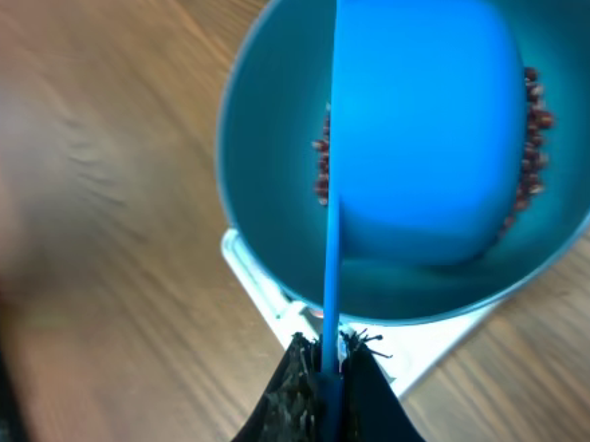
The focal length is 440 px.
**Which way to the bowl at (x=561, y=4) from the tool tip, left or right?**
right

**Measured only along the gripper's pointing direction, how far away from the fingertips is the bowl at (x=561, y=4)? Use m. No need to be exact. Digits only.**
0.11

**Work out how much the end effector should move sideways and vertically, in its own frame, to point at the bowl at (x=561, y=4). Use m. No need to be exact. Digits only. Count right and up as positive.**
(0.08, 0.07)

